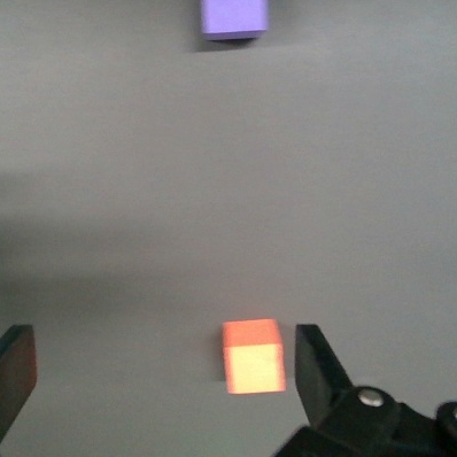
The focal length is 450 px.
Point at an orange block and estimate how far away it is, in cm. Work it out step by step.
Location: (253, 342)
Opposite edges: (251, 321), (256, 392)
Apparent span = sqrt((256 - 251)^2 + (392 - 321)^2) = 71 px
True span ≈ 8.2 cm
Depth = focal length * true span / apparent span = 450 * 8.2 / 71 = 52.0 cm
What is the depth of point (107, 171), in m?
0.547
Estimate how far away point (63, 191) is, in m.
0.555
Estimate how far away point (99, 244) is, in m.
0.565
